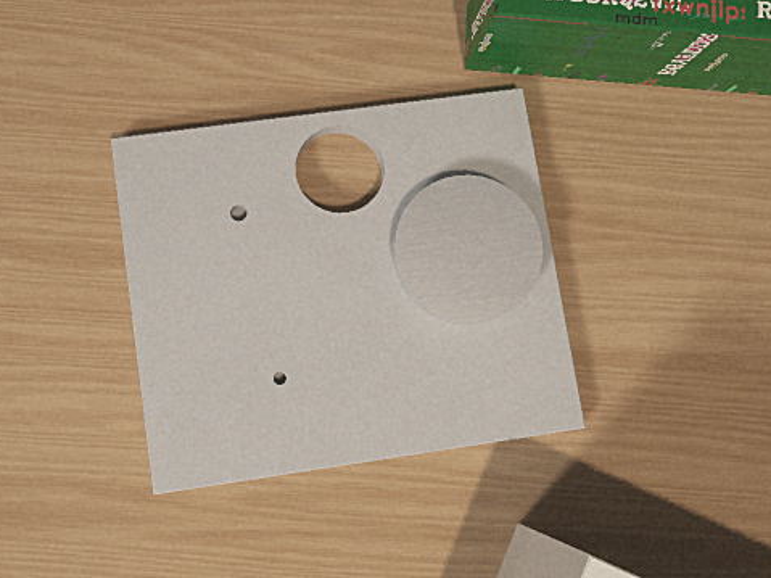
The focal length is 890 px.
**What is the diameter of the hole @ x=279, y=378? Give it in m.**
0.004 m

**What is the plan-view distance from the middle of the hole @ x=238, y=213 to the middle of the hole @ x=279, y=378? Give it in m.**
0.058 m

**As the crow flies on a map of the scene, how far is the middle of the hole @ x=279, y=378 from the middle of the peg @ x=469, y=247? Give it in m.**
0.076 m

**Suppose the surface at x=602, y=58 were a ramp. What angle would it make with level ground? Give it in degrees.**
90 deg

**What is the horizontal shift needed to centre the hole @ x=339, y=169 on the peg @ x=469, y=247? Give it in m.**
0.051 m

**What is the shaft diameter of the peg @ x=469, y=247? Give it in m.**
0.050 m

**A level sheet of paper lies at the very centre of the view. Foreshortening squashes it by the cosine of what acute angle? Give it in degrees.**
11 deg

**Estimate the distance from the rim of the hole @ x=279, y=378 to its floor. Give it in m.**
0.005 m

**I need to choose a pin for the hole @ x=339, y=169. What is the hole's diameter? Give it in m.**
0.031 m

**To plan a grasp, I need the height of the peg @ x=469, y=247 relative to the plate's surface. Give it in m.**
0.007 m

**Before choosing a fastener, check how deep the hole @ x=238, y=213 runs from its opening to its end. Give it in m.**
0.006 m

